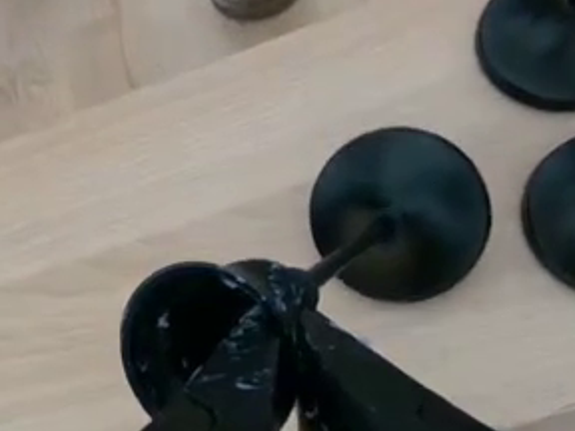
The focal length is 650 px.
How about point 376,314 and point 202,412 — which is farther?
point 376,314

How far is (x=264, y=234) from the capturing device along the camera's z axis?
0.928 feet

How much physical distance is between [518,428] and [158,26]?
39.4 cm

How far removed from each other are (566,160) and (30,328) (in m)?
0.24

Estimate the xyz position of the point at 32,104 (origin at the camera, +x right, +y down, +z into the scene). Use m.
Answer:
(-0.205, -0.089, 0.500)

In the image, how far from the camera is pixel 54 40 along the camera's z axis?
20.36 inches

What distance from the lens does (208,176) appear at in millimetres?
296

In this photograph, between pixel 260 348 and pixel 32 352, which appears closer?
pixel 260 348

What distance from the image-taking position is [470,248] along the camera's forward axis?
259 mm

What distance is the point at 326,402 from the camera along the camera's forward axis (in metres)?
0.08

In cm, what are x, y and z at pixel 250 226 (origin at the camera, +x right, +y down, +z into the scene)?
(-1.7, 0.5, 28.5)

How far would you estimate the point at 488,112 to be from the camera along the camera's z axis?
286 mm

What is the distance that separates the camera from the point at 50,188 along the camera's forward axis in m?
0.31

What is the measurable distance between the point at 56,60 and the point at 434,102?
13.52 inches

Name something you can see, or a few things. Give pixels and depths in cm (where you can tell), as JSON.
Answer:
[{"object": "stem", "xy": [346, 248]}, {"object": "small cup", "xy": [172, 340], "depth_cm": 11.8}]

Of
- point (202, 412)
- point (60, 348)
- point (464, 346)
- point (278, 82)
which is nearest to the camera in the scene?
point (202, 412)

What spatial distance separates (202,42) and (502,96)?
273 mm

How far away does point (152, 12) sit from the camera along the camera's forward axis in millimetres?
511
